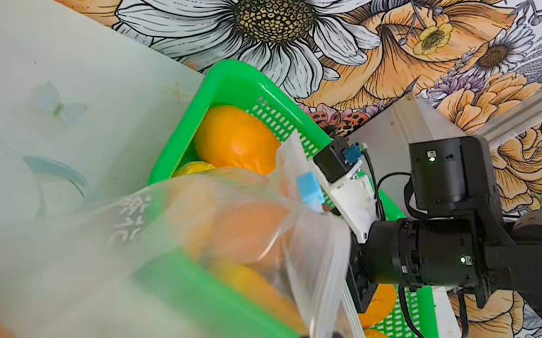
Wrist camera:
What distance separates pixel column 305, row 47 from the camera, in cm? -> Estimated at 57.5 cm.
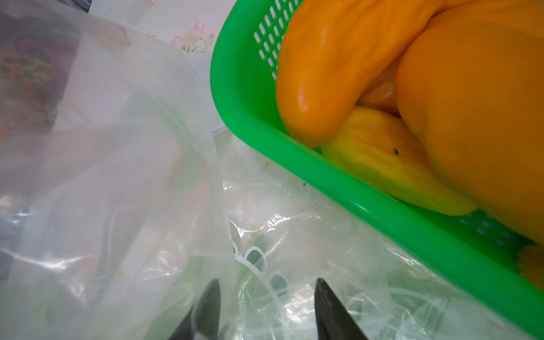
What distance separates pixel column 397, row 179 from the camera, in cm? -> Estimated at 13.1 cm.
